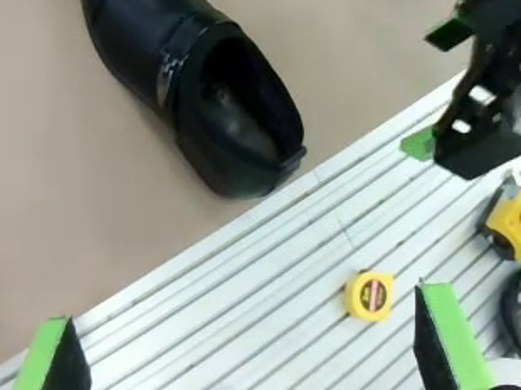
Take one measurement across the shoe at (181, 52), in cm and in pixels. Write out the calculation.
True size ≈ 9.6 cm
Endpoints: (134, 94), (224, 16)
Size in the image = √((224 - 134)² + (94 - 16)²) = 119 px
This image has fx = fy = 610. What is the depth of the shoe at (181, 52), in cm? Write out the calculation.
Distance = focal length · true size / size in the image = 610 · 9.6 / 119 = 49.2 cm
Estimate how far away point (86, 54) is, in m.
0.494
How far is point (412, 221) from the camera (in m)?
0.770
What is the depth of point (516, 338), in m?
0.772
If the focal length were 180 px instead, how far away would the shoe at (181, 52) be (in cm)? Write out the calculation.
Distance = focal length · true size / size in the image = 180 · 9.6 / 119 = 14.5 cm
